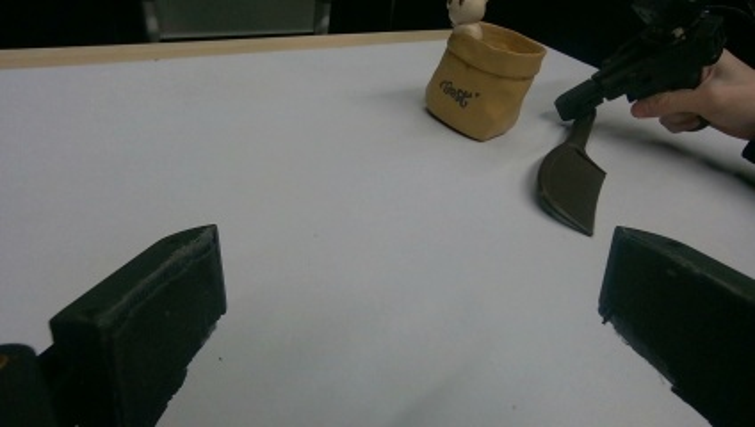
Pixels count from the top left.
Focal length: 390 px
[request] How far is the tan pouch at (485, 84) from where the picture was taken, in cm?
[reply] About 30.4 cm.
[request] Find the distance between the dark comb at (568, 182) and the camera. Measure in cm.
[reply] Depth: 29.3 cm.
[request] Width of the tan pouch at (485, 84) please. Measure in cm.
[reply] Best guess: 7.2 cm.
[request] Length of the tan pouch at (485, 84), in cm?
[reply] That's around 10.1 cm.
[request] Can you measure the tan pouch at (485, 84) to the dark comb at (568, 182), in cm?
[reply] It comes to 10.0 cm.
